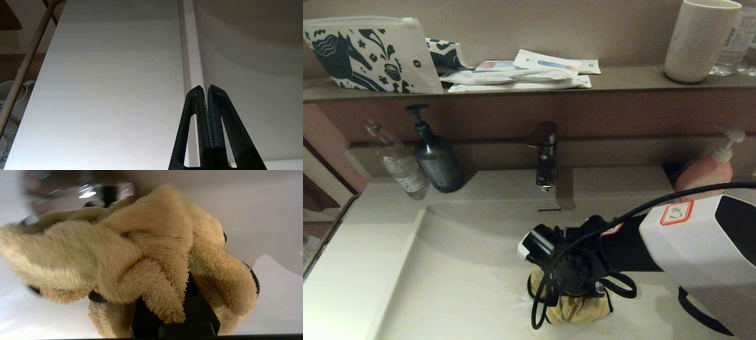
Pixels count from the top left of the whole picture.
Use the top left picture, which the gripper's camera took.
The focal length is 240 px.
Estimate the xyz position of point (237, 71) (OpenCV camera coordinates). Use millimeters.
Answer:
(151, -24, 416)

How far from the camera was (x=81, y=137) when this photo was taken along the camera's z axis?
12.01 inches

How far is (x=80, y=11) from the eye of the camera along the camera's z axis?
48.5 centimetres

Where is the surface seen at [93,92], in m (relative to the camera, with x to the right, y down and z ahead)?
(-0.079, 0.011, 0.352)

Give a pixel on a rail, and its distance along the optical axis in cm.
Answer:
[15,90], 38.1 cm

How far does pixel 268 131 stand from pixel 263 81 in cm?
10.7

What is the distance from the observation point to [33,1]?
609mm

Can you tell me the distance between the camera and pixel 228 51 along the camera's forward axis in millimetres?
432

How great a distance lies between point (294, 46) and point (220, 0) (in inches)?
7.21

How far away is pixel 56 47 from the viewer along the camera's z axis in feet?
1.374

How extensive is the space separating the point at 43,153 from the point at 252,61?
37.3cm

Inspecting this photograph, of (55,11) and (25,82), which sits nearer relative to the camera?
(25,82)

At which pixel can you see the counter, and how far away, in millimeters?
(105, 98), 344 millimeters

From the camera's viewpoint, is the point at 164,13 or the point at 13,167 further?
the point at 164,13

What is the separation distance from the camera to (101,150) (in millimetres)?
290

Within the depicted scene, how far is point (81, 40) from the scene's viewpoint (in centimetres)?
42.8

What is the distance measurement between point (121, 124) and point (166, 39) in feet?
0.594

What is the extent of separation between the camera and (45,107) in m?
0.338
